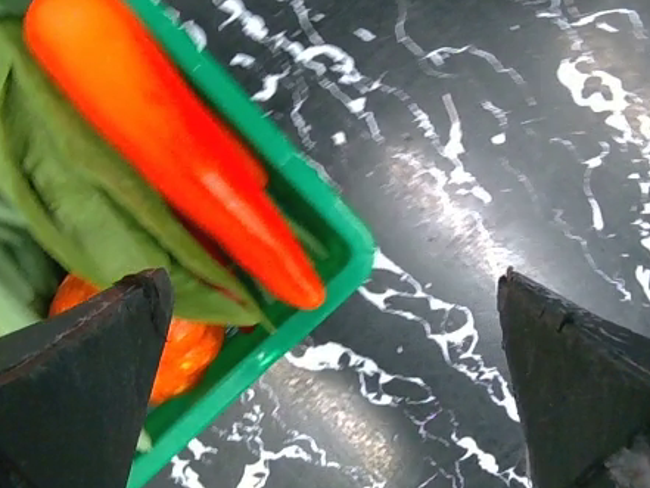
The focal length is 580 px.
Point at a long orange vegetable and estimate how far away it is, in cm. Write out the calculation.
Location: (86, 36)
Opposite edges: (144, 178), (216, 119)
Size in pixels = √((216 - 144)² + (178 - 119)²) = 93 px
Real size ≈ 4.0 cm
Distance from the camera = focal length · real size / size in pixels = 580 · 4.0 / 93 = 24.9 cm
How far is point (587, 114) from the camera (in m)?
0.33
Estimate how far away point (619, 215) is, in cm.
33.2
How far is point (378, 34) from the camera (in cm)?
32.2
